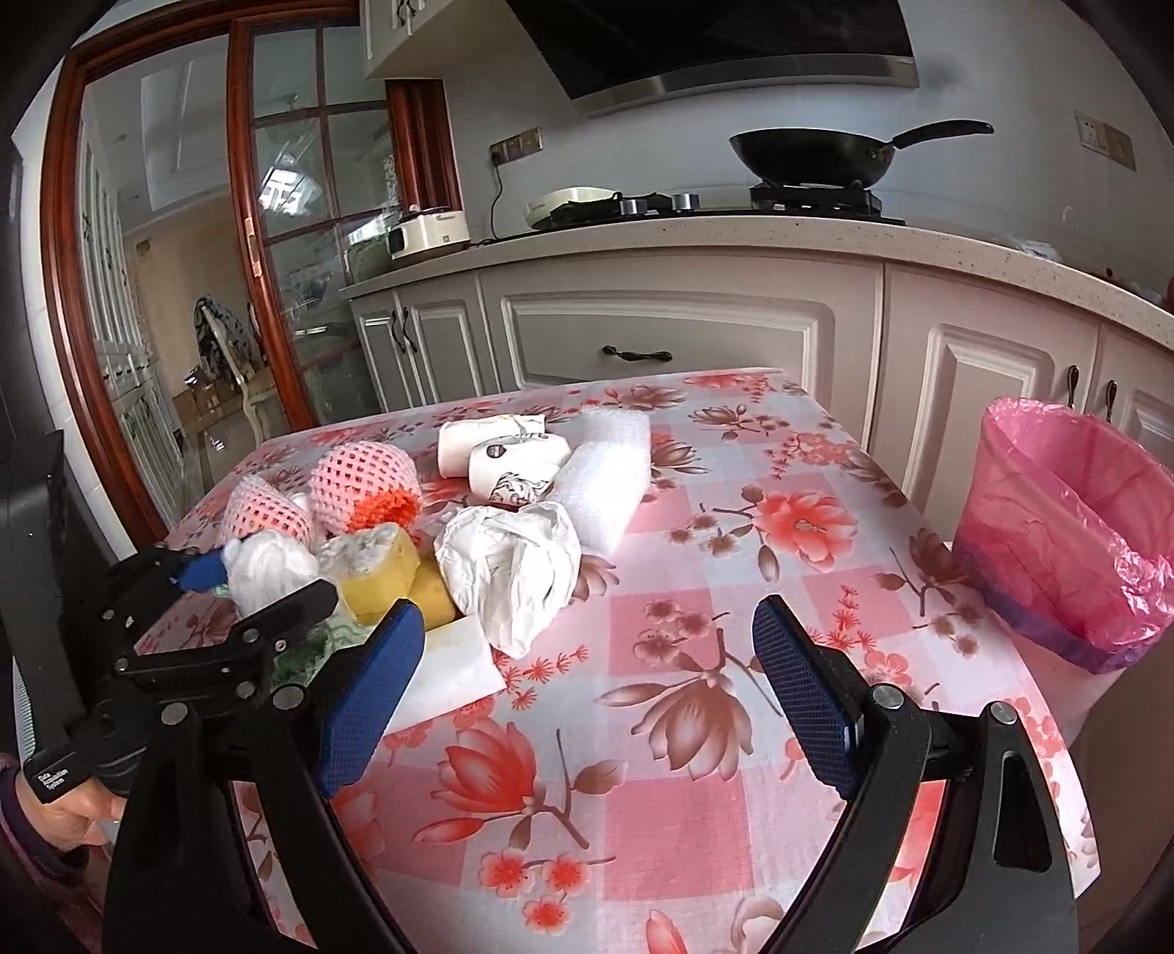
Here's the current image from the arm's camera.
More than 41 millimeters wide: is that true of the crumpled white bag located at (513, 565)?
Yes

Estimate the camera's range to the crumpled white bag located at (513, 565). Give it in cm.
21.4 centimeters

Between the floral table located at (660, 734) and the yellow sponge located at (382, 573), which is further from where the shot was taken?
The yellow sponge

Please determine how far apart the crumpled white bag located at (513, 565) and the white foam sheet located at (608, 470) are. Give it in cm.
11.6 centimeters

